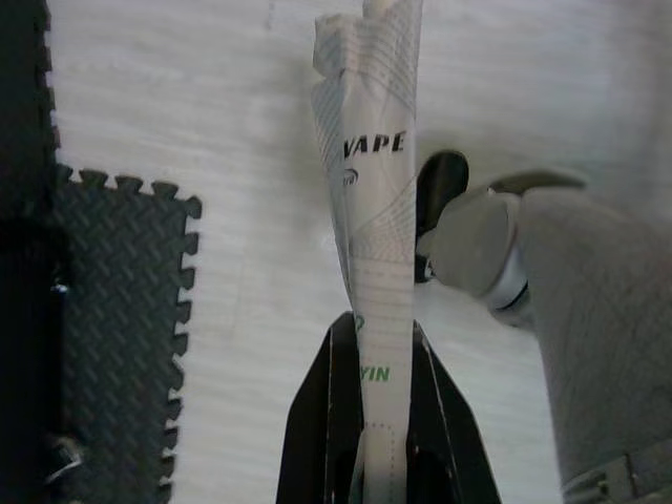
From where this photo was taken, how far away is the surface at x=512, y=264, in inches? Roughly 10 in.
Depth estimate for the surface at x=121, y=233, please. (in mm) Roughly 601 mm.
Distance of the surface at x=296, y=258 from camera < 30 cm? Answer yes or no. No.
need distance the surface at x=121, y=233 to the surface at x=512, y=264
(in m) Roughly 0.54 m.
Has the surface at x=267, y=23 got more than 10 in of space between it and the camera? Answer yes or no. Yes.
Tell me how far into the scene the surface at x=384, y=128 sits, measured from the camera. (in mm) Roughly 72 mm.
